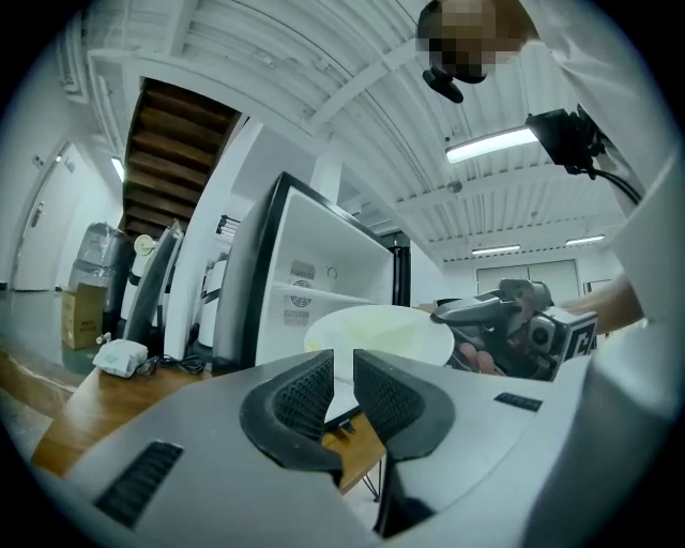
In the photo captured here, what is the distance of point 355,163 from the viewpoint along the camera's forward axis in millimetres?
2264

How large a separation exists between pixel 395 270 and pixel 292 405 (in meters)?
0.567

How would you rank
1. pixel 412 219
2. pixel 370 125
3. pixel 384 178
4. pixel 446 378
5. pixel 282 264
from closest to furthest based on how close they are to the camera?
pixel 446 378 < pixel 282 264 < pixel 370 125 < pixel 384 178 < pixel 412 219

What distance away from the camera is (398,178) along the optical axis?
8.864 ft

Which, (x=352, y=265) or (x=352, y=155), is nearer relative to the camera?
(x=352, y=265)

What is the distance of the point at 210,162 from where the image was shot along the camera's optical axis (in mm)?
1617

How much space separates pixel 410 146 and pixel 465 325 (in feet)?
9.303

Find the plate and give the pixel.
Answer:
(380,333)

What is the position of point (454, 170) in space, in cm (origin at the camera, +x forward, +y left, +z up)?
(219.7, -189.0, 178.6)

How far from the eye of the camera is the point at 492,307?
133 mm

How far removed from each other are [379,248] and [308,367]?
19.54 inches

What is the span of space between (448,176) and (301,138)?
2.508 meters

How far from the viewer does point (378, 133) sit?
1.861 m

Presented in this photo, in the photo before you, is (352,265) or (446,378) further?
(352,265)

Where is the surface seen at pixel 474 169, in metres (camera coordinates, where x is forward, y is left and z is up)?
(2.019, -2.201, 1.773)

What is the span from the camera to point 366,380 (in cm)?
8.9

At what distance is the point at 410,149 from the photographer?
79.90 inches

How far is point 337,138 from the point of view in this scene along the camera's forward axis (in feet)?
6.537
